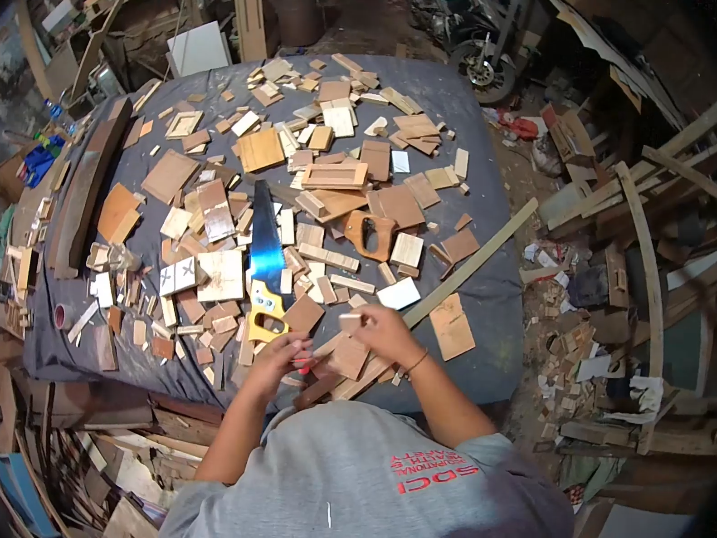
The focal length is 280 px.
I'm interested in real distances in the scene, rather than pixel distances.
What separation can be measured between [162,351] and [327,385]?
42.7 centimetres

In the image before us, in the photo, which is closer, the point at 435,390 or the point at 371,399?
the point at 435,390

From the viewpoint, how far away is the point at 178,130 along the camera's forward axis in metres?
0.71

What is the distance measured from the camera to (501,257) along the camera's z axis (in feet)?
2.24

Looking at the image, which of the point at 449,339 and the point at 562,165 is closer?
the point at 449,339

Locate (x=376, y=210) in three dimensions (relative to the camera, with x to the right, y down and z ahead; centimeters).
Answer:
(4.2, -13.8, 65.1)

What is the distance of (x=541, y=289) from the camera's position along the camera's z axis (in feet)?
4.84

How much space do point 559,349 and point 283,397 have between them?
1.74 m

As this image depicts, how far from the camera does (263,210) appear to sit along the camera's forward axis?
25.44 inches

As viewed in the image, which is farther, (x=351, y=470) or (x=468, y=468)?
(x=351, y=470)

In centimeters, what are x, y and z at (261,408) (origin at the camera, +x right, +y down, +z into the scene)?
(-15.1, 21.9, 38.2)

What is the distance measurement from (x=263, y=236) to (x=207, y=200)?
985 mm

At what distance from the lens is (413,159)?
0.73m

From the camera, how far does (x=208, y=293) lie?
0.57 meters

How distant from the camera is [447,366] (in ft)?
2.04

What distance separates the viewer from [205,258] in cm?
58.9

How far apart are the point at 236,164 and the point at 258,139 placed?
9.4cm

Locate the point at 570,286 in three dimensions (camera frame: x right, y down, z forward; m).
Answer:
(1.367, 0.100, 1.408)

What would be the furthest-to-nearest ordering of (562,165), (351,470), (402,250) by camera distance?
(562,165) > (402,250) > (351,470)

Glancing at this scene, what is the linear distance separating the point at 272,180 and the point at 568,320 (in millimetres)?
1800

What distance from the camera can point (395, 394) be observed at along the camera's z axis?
0.60 meters

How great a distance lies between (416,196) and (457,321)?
1.086ft

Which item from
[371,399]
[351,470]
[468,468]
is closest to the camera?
[468,468]
